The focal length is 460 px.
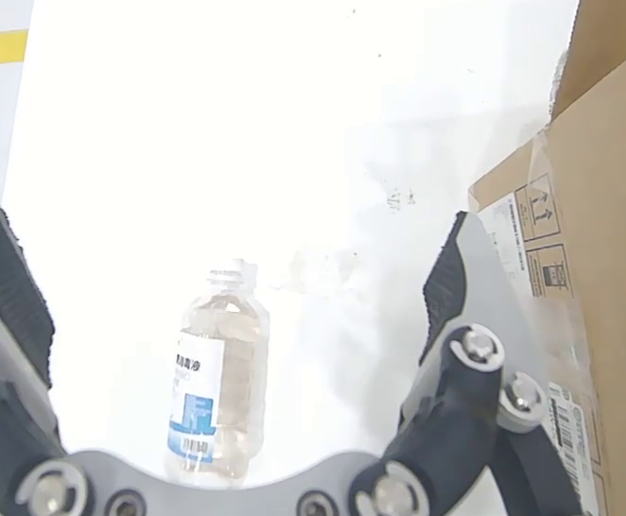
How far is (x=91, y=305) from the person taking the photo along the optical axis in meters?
0.422

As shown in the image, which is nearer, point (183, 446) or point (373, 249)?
point (183, 446)

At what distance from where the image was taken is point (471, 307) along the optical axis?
104 mm

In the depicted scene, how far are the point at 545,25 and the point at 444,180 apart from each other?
172 millimetres

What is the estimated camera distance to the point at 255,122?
0.429m

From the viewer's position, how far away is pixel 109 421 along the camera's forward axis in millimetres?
416

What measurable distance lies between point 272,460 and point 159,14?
454 millimetres

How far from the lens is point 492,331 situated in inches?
3.93

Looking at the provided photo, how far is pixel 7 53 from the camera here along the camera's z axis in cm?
108.6

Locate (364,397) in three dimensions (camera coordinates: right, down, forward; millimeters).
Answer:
(41, 116, 411)

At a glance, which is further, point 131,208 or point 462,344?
point 131,208

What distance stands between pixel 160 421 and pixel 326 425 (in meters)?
0.149

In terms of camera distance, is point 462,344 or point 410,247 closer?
point 462,344

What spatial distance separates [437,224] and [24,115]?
44.1cm

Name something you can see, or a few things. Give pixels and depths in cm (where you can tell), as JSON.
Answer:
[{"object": "clear plastic bottle", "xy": [219, 382]}, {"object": "white tabletop", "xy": [249, 67], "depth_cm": 43.3}]

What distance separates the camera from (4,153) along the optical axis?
42.01 inches

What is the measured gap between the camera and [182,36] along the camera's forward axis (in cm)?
43.8

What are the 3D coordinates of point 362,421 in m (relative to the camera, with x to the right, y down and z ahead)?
(0.040, 0.135, 0.411)
